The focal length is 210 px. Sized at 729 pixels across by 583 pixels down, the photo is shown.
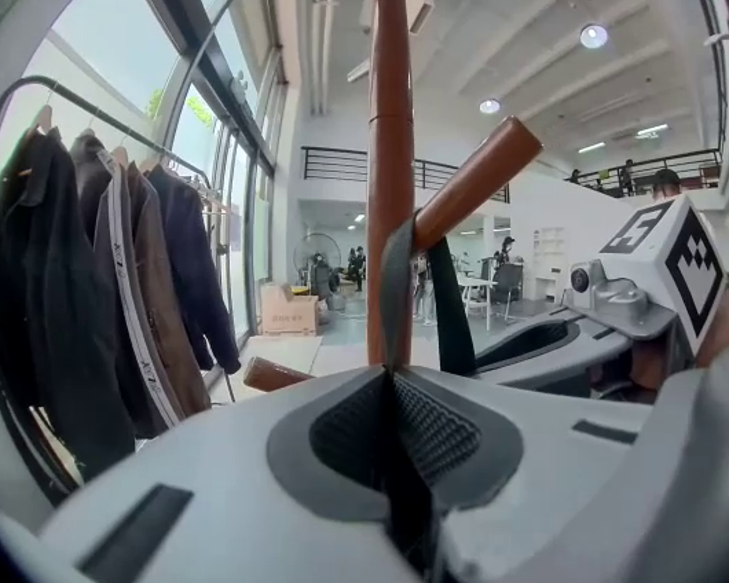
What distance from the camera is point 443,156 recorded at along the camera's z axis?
4413 millimetres

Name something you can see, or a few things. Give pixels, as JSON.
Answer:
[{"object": "strap", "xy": [396, 290]}]

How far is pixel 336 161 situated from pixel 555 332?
17.031ft

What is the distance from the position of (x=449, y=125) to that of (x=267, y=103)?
4.508 metres

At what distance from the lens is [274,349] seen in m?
2.379

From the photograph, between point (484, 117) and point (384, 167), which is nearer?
point (384, 167)

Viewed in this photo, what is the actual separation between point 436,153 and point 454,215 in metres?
5.781

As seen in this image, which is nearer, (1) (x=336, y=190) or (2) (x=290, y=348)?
(2) (x=290, y=348)

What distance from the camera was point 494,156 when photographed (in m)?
0.057

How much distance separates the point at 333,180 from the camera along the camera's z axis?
431.0 cm

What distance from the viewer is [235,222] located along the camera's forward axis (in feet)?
6.761

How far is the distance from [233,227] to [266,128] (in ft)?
6.868

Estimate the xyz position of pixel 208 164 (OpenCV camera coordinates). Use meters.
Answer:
(-1.368, -1.041, 1.365)

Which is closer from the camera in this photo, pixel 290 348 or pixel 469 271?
pixel 290 348

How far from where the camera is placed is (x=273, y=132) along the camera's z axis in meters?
2.962

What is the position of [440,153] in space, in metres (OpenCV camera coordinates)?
(1.928, -3.529, 4.390)

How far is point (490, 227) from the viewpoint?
16.661 ft

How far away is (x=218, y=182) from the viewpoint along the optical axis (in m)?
1.521
